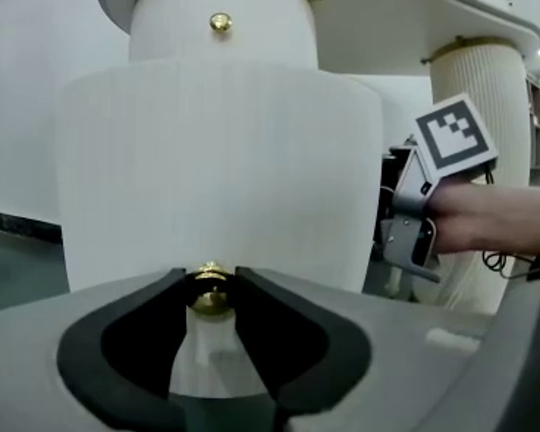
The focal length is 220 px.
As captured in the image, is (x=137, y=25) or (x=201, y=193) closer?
(x=201, y=193)

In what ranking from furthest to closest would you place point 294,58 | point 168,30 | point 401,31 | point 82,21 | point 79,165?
1. point 82,21
2. point 401,31
3. point 294,58
4. point 168,30
5. point 79,165

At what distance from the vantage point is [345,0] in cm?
30.2

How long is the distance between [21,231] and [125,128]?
1192 mm

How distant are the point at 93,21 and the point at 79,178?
3.352 ft

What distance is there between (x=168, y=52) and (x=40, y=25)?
42.28 inches

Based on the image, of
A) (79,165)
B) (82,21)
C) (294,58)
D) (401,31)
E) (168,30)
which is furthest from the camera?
(82,21)

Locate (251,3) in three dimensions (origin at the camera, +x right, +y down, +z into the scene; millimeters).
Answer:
(-9, -279, 212)

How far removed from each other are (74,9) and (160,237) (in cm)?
118.3

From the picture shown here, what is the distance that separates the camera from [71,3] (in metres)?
0.414

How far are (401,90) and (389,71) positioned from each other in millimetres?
213

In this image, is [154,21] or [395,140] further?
[395,140]

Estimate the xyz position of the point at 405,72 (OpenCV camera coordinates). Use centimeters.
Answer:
(50.9, -46.4, 65.1)

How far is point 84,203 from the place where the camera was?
10.3 cm

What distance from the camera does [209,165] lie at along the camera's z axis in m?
0.113

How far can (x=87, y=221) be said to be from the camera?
10.6cm

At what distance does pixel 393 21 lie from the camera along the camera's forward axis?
356 mm

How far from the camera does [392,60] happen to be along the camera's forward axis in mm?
568

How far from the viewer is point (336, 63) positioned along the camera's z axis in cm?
62.8

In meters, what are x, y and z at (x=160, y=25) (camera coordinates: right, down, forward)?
(-0.139, -0.255, 0.203)

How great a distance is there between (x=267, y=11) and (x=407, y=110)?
87.3 centimetres

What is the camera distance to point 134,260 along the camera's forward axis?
0.373 feet

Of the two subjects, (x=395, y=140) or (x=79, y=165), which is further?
(x=395, y=140)
